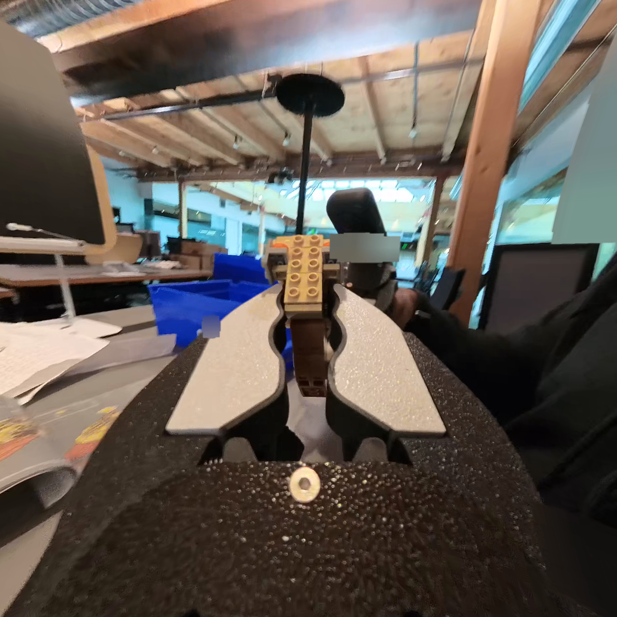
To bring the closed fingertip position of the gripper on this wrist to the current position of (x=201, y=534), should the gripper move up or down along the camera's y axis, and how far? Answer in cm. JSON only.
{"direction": "down", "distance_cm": 4.8}

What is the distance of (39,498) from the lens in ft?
0.587

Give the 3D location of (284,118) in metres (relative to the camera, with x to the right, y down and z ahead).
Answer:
(-0.436, -3.499, 4.774)

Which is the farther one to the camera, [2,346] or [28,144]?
[28,144]

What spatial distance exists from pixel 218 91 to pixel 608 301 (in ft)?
18.090

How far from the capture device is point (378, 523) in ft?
0.145

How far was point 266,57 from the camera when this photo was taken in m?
2.132

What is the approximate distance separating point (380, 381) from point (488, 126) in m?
1.913

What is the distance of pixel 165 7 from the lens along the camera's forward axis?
2.150 m

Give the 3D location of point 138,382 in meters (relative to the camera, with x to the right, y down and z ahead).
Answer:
(-0.217, 0.095, 0.330)

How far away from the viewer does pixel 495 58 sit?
52.78 inches

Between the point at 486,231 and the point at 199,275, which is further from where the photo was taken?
the point at 199,275

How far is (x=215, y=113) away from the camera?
444.3 centimetres

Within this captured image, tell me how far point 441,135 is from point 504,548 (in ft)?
20.641

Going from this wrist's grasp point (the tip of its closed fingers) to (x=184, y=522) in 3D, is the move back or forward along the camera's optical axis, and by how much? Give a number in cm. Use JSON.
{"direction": "back", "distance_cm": 9.9}

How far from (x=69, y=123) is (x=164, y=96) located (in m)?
5.440

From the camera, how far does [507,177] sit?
16.031 feet

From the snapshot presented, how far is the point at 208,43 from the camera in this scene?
2.176 m

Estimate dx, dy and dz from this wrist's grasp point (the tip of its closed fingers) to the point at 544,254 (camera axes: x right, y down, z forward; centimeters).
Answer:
(64.7, -13.7, 56.6)

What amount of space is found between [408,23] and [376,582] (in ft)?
9.080

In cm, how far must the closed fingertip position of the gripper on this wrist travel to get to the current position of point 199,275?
242.6

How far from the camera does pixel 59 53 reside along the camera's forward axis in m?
2.752

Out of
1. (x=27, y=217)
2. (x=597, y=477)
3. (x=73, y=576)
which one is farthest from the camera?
(x=27, y=217)

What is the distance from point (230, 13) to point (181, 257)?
6.682ft

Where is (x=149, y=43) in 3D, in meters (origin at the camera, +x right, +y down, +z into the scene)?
(-1.435, -2.389, 2.337)

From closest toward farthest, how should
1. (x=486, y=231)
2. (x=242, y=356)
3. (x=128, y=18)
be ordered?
(x=242, y=356)
(x=486, y=231)
(x=128, y=18)

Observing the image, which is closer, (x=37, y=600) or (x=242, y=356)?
(x=37, y=600)
